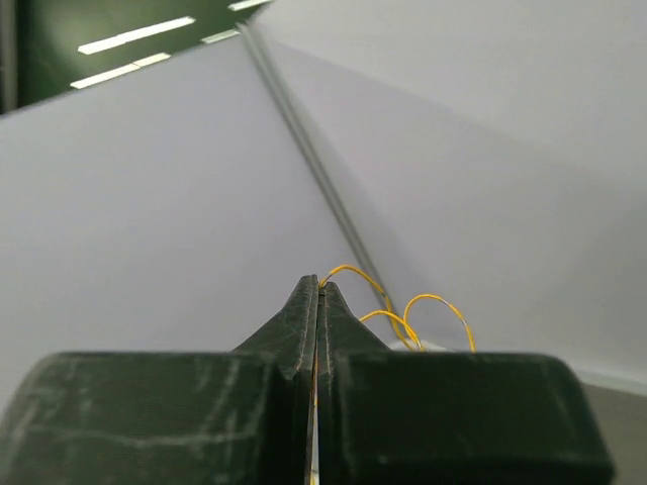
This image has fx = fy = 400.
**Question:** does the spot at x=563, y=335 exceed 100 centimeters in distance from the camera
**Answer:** No.

